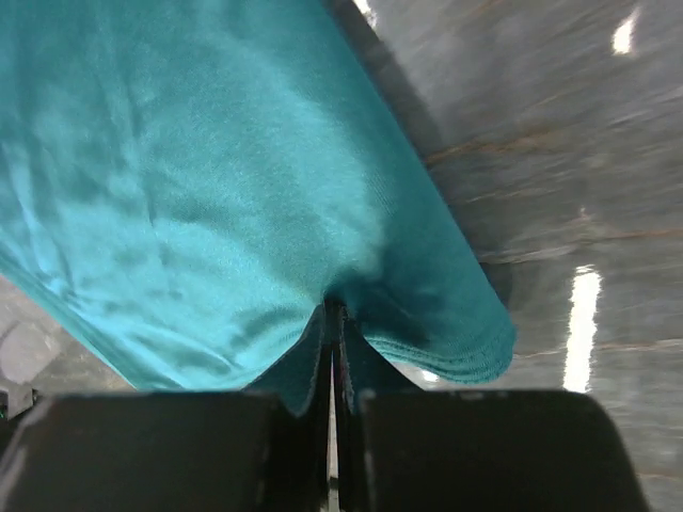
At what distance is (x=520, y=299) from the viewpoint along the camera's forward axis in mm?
119

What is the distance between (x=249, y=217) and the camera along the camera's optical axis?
13.7 centimetres

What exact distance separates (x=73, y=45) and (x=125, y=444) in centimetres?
13.7

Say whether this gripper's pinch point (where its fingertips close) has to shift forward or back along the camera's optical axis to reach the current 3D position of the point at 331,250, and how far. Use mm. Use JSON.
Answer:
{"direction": "back", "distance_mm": 18}

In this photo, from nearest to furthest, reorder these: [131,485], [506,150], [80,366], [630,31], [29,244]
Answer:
[131,485] → [630,31] → [506,150] → [29,244] → [80,366]

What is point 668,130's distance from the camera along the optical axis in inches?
3.17

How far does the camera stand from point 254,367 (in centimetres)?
19.6

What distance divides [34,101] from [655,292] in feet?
0.665

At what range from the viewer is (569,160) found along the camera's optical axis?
0.091 m

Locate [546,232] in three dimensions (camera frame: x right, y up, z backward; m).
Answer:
(0.051, 0.006, -0.103)

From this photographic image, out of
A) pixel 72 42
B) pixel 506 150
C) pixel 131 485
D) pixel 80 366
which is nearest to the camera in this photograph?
pixel 131 485

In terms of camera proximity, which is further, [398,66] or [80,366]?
[80,366]

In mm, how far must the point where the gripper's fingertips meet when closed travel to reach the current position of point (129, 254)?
98

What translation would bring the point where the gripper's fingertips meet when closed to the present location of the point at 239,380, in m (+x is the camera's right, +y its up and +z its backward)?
(-0.049, -0.042, -0.062)

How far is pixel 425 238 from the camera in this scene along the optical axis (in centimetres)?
11.5

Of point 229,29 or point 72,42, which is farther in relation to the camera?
point 72,42

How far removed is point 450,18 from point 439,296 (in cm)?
7.3

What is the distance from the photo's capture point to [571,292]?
11.2cm

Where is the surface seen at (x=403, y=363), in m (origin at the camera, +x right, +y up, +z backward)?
(0.023, -0.039, -0.152)

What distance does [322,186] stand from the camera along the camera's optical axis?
0.388 feet

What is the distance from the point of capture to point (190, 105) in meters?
0.120

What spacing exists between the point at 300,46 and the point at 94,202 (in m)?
0.120

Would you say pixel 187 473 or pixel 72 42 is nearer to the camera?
pixel 187 473

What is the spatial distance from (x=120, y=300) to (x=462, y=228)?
0.177 m

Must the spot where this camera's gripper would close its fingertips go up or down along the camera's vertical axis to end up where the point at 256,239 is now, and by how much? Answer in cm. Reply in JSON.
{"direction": "up", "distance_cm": 2.7}

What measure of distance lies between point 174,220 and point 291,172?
2.33 inches

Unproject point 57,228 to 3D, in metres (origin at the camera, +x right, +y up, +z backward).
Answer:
(-0.132, 0.013, -0.193)
